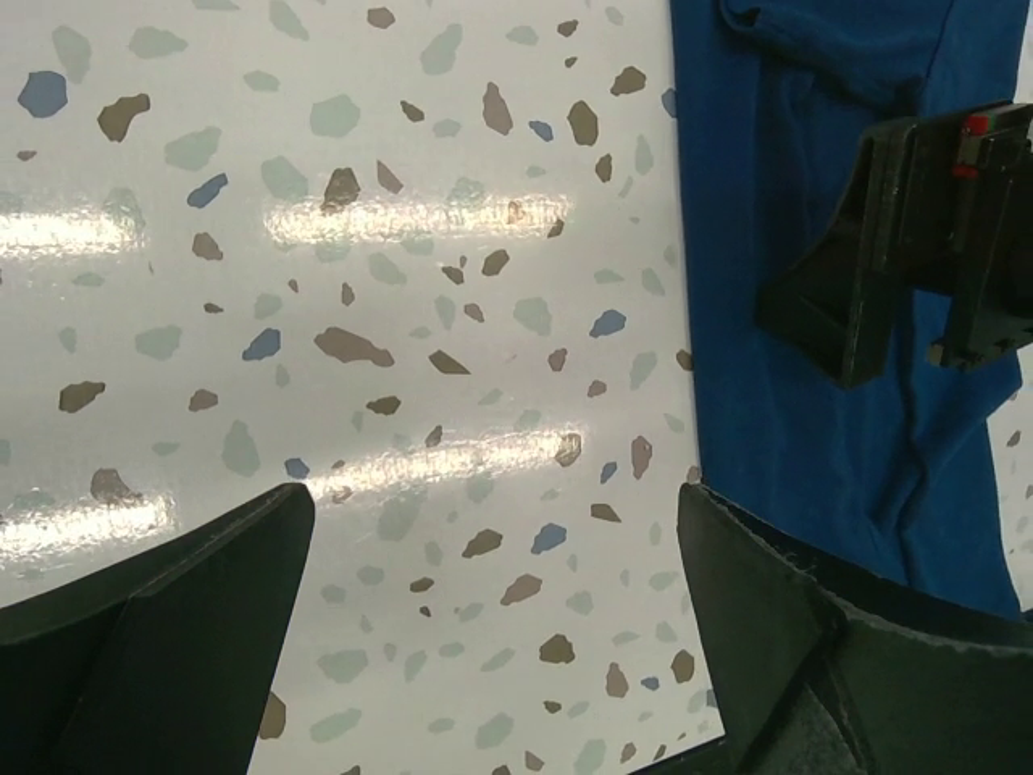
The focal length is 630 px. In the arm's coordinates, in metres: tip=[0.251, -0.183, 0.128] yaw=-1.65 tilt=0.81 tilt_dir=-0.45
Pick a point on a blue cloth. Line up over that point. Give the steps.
Blue cloth: at (874, 472)
Going straight down, the gripper lands at: (398, 425)
Error right in the image: about 0.276 m
Error up in the image: about -0.043 m
Image right, in the arm's axes = (cos(yaw), sin(yaw)) = (cos(-1.65), sin(-1.65)) = (-0.079, -0.997)
Image up, in the arm's axes = (-sin(yaw), cos(yaw)) = (0.997, -0.079)
Move = error right * image right + error up * image up = 0.276 * (-0.079, -0.997) + (-0.043) * (0.997, -0.079) = (-0.065, -0.272) m
New position = tip + move = (0.251, -0.183) + (-0.065, -0.272) = (0.186, -0.455) m
Length of the move = sqrt((-0.065)^2 + (-0.272)^2) = 0.280 m
Lined up before moving (within 0.02 m)? 0.280 >= 0.02, so no
